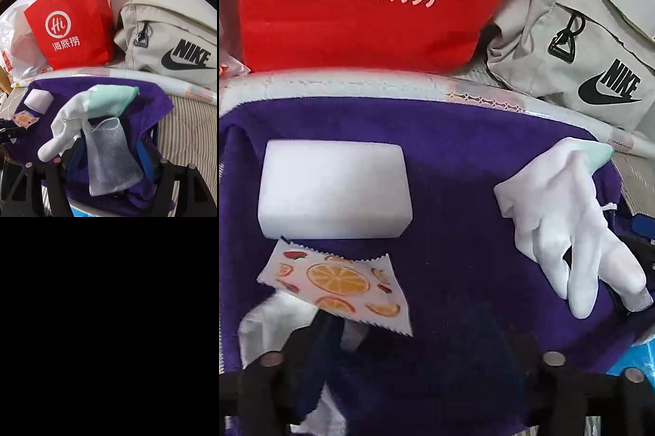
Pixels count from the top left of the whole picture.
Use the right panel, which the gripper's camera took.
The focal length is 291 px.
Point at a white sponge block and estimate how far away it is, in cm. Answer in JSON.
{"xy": [334, 193], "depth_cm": 14.4}
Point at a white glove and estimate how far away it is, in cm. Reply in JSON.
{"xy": [564, 211], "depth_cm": 17.4}
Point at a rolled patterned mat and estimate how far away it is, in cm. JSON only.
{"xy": [369, 85], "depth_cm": 18.5}
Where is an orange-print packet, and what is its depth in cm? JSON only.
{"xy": [341, 278], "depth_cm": 12.7}
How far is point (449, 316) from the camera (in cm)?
16.4
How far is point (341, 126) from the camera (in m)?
0.17
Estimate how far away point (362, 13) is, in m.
0.19
